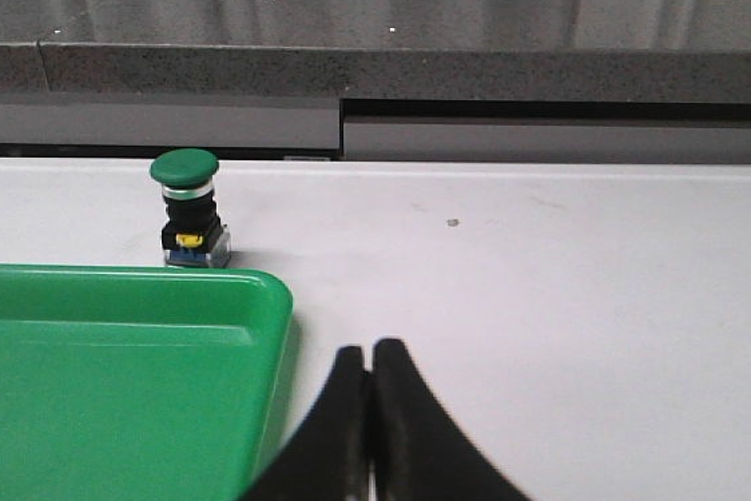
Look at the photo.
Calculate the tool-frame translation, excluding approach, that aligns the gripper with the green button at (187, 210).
10.7 centimetres left; 6.0 centimetres down

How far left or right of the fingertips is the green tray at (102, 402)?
13.3 centimetres left

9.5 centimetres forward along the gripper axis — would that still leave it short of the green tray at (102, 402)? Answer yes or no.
yes

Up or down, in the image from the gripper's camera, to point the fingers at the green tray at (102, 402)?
down

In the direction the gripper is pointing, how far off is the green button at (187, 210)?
about 25.6 centimetres

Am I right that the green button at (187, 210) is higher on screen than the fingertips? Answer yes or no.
yes

